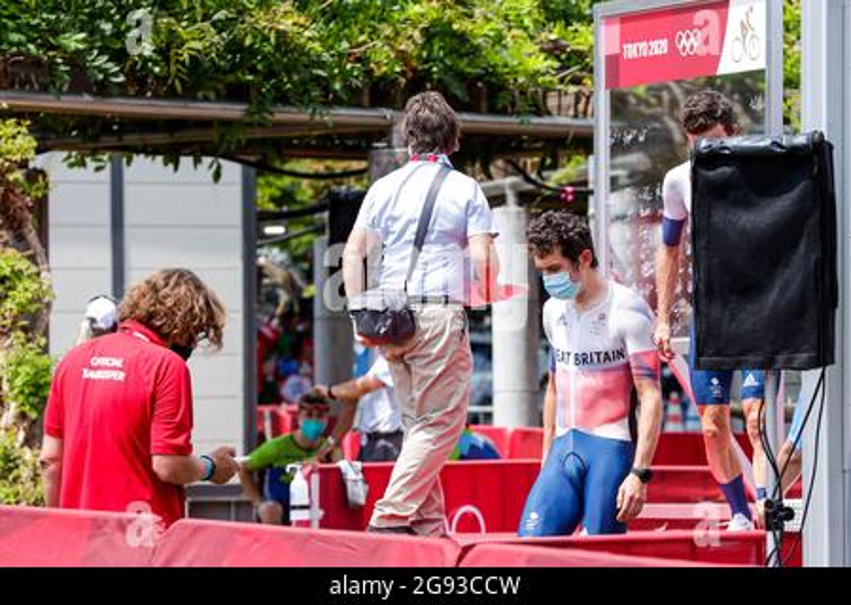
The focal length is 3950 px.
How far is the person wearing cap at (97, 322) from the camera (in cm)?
2152.1
